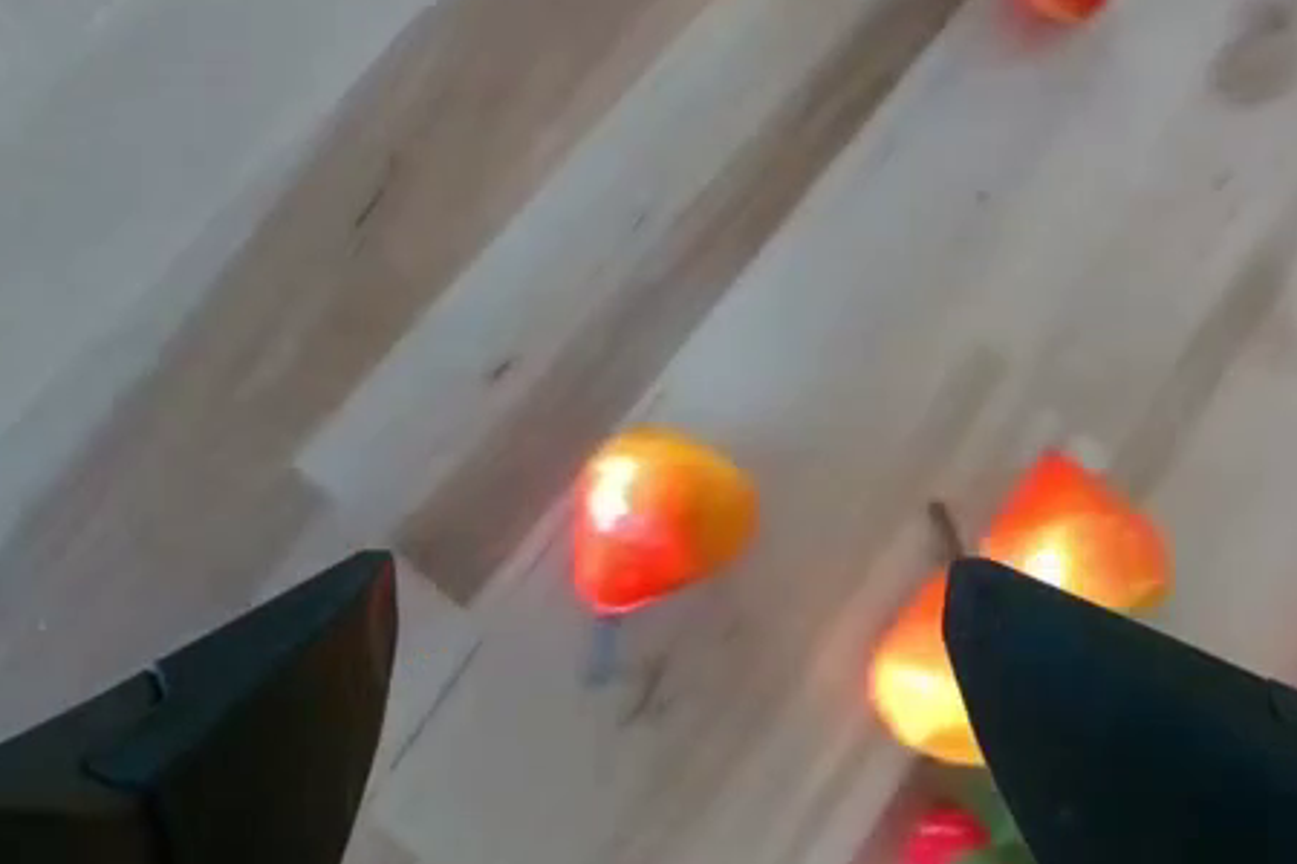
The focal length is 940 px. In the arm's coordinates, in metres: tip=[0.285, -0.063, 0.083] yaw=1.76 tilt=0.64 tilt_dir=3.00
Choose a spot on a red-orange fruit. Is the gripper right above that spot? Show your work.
Red-orange fruit: pixel (657, 518)
Going straight down, the gripper lands at: (547, 633)
Gap right in the picture ≈ 0.014 m
Gap up in the picture ≈ 0.018 m
Picture right, in the arm's axes = (cos(yaw), sin(yaw)) = (cos(1.76), sin(1.76)) = (-0.188, 0.982)
Picture up, in the arm's axes = (-sin(yaw), cos(yaw)) = (-0.982, -0.188)
Move = gap right × picture right + gap up × picture up = 0.014 × (-0.188, 0.982) + 0.018 × (-0.982, -0.188) = (-0.020, 0.010) m
Goal = tip + move = (0.285, -0.063) + (-0.020, 0.010) = (0.265, -0.053) m
Distance to move = √((-0.020)² + 0.010²) = 0.022 m
Lined up (within 0.02 m)? 0.022 ≥ 0.02, so no
